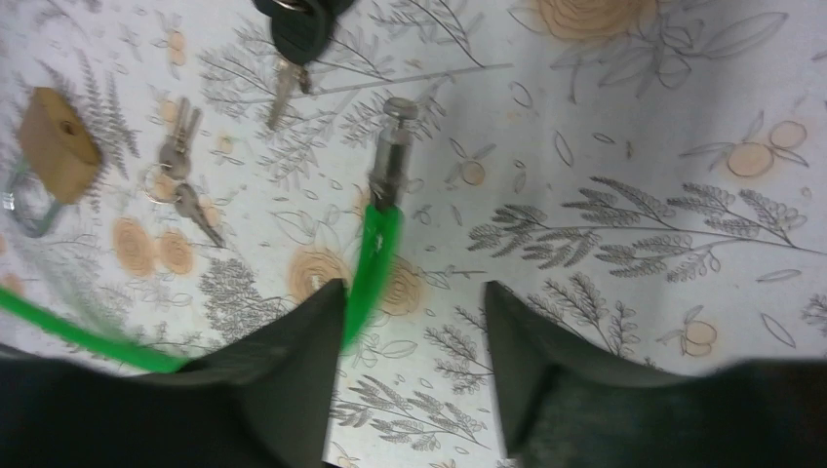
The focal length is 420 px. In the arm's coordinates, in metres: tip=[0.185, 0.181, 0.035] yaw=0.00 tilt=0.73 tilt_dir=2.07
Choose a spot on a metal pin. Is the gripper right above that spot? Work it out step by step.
Metal pin: at (393, 146)
Where the gripper would land: (448, 263)
Error right in the picture ~ -0.021 m
Error up in the picture ~ 0.049 m
Picture right, in the arm's axes = (cos(yaw), sin(yaw)) = (cos(0.00), sin(0.00)) = (1.000, 0.000)
Picture up, in the arm's axes = (-sin(yaw), cos(yaw)) = (0.000, 1.000)
Move = error right * picture right + error up * picture up = -0.021 * (1.000, 0.000) + 0.049 * (0.000, 1.000) = (-0.021, 0.049) m
New position = tip + move = (0.185, 0.181) + (-0.021, 0.049) = (0.164, 0.230) m
Distance to move = sqrt((-0.021)**2 + 0.049**2) = 0.053 m
Lined up (within 0.02 m)? 0.053 >= 0.02, so no
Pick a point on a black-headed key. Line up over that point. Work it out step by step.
Black-headed key: at (295, 29)
Where the gripper would land: (448, 263)
Error right in the picture ~ -0.063 m
Error up in the picture ~ 0.096 m
Picture right, in the arm's axes = (cos(yaw), sin(yaw)) = (cos(0.00), sin(0.00)) = (1.000, 0.000)
Picture up, in the arm's axes = (-sin(yaw), cos(yaw)) = (0.000, 1.000)
Move = error right * picture right + error up * picture up = -0.063 * (1.000, 0.000) + 0.096 * (0.000, 1.000) = (-0.063, 0.096) m
New position = tip + move = (0.185, 0.181) + (-0.063, 0.096) = (0.122, 0.277) m
Distance to move = sqrt((-0.063)**2 + 0.096**2) = 0.115 m
Lined up already (within 0.02 m)? 0.115 >= 0.02, so no
